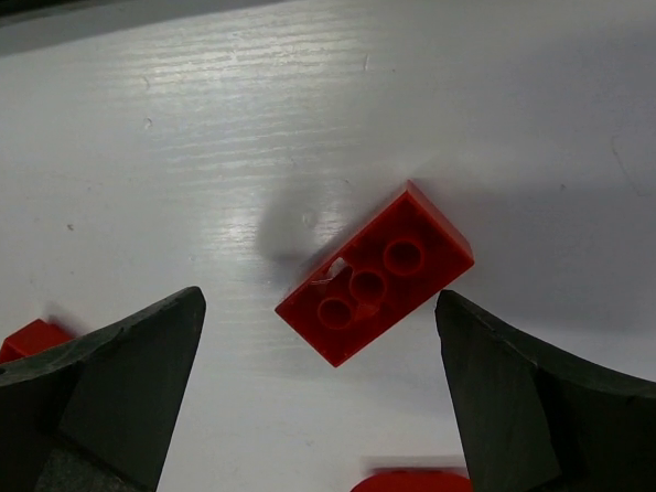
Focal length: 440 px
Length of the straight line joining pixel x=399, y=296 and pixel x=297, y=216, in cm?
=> 4.9 centimetres
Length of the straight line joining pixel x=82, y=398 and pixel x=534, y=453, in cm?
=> 8.3 centimetres
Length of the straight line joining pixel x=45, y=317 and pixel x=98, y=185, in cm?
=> 8.0 centimetres
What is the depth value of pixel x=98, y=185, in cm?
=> 17.7 centimetres
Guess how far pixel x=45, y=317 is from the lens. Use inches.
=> 8.3 inches
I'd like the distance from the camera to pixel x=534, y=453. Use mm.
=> 76 millimetres
